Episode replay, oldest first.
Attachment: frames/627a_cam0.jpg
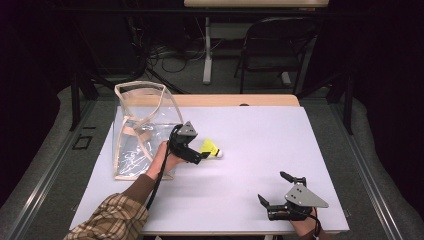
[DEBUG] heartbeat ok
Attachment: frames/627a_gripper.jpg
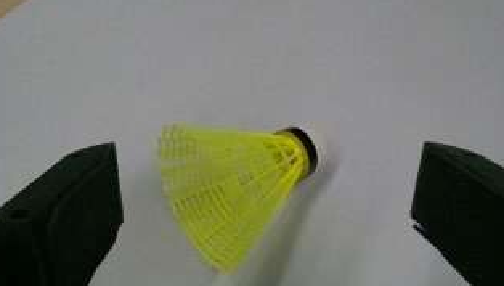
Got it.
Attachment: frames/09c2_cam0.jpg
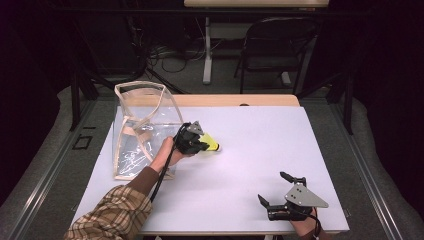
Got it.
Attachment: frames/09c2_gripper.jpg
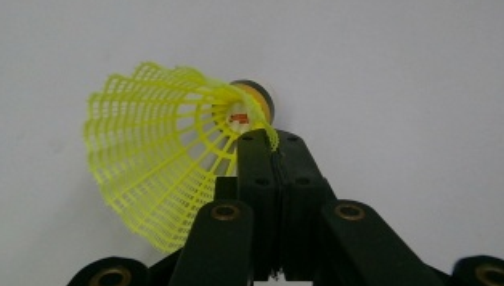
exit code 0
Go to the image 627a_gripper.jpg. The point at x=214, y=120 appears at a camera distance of 20.2cm.
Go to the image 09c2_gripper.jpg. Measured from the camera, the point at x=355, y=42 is 18.9cm away.
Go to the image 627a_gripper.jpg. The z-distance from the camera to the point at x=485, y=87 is 22.0cm.
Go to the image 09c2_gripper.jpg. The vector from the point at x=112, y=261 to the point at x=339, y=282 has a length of 4.5cm.
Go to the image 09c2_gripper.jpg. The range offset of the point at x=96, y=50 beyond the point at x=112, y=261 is 12.0cm.
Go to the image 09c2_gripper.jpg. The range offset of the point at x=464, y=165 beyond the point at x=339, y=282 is 8.9cm.
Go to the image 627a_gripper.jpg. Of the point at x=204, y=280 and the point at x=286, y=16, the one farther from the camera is the point at x=286, y=16.
